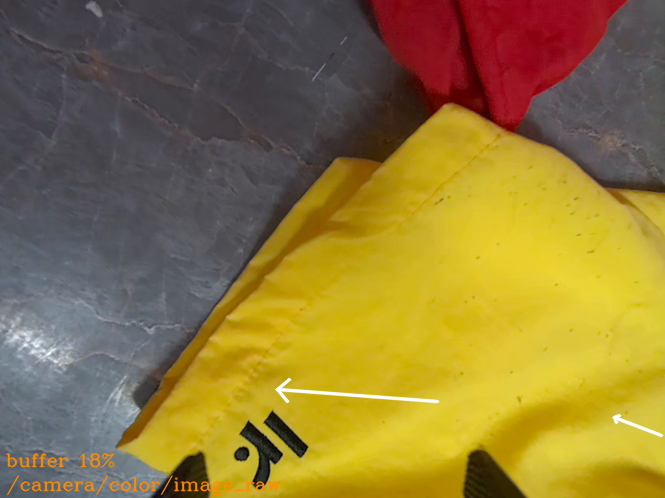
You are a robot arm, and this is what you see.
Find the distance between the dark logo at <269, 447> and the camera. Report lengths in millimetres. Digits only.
181
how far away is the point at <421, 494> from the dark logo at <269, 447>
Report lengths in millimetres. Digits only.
90
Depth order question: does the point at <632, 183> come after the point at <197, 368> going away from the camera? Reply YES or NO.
YES
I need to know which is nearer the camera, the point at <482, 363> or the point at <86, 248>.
point at <86, 248>
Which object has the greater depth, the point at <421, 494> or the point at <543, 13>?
point at <421, 494>
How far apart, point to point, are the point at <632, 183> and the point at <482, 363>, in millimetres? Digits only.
152
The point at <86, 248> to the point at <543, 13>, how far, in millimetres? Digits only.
209
